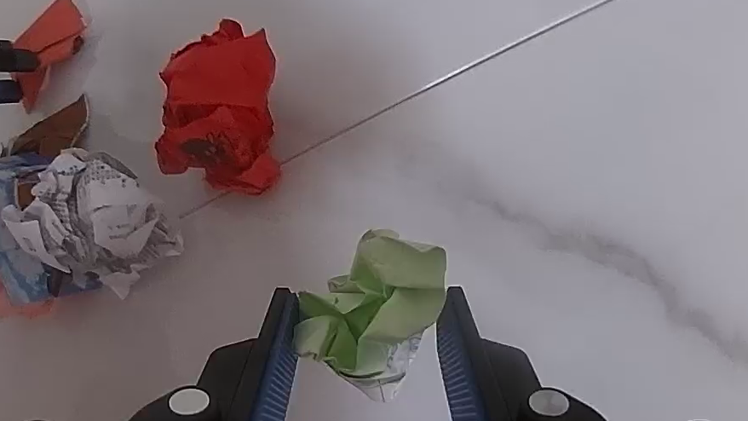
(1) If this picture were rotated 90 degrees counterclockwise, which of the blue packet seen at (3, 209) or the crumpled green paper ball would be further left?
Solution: the blue packet
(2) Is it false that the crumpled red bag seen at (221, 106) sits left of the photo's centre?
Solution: no
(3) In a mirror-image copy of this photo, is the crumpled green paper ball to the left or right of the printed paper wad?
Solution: left
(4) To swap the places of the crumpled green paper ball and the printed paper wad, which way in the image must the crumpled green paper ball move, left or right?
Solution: left
